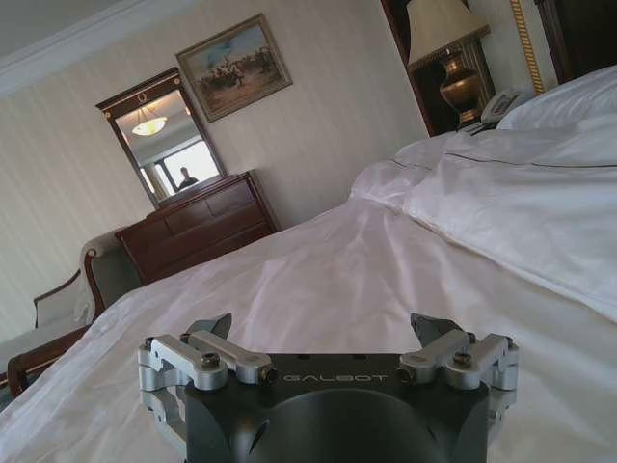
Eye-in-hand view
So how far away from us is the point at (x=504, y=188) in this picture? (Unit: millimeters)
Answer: Maybe 534 millimeters.
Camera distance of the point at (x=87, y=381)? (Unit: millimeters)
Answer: 738 millimeters, roughly.
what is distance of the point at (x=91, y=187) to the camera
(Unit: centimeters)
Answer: Somewhere near 322.9 centimeters.
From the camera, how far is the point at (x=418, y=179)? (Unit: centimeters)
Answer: Approximately 100.9 centimeters.
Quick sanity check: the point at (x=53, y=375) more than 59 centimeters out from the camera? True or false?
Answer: True.
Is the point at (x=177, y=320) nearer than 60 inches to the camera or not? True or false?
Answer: True.
